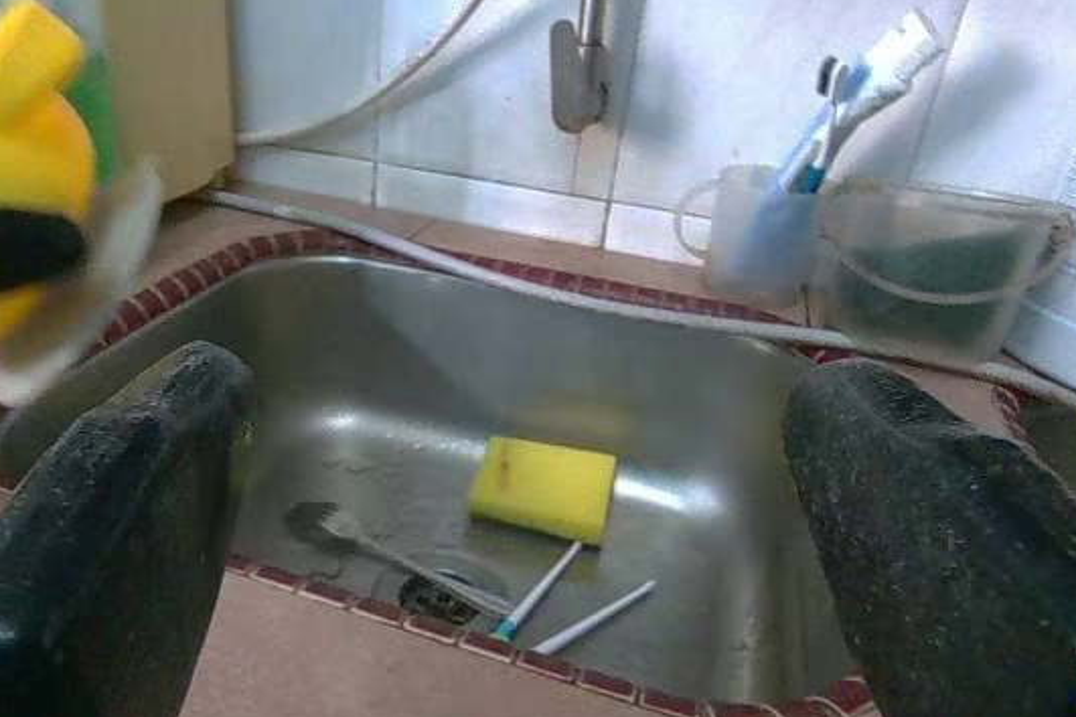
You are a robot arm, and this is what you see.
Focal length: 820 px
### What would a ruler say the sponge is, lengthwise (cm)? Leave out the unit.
9.3

